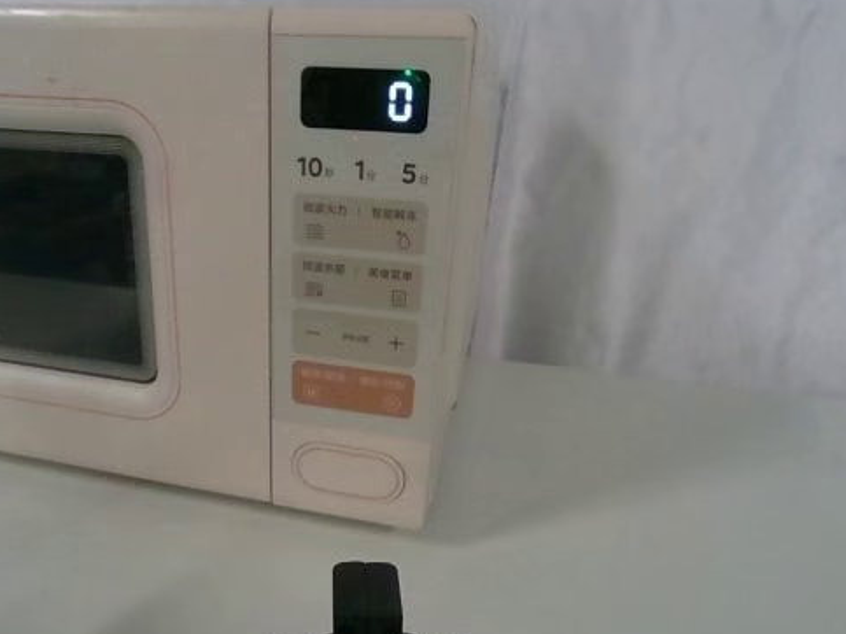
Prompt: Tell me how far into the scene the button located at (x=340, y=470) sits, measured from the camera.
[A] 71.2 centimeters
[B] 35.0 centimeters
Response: B

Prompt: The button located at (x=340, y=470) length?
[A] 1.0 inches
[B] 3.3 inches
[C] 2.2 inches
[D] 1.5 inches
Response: C

